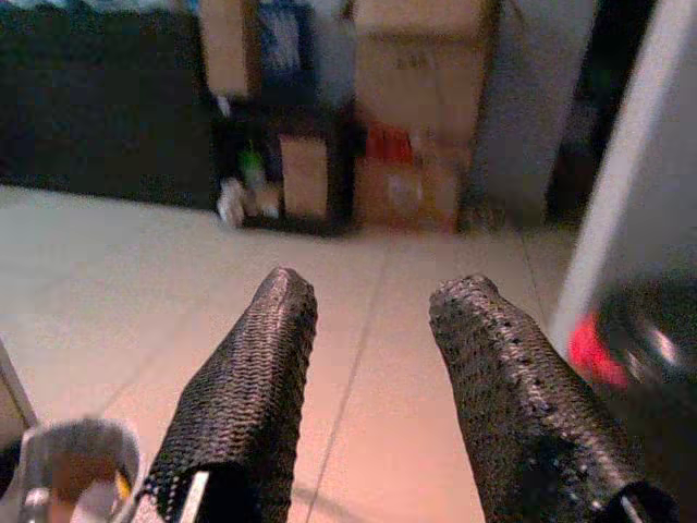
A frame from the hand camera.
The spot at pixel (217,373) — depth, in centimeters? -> 6.3 cm.
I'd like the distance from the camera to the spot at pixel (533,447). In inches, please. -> 2.3 in.
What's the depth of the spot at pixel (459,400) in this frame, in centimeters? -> 8.5 cm.
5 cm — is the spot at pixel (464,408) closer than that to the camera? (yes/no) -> No.
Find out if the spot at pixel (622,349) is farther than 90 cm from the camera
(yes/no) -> No.
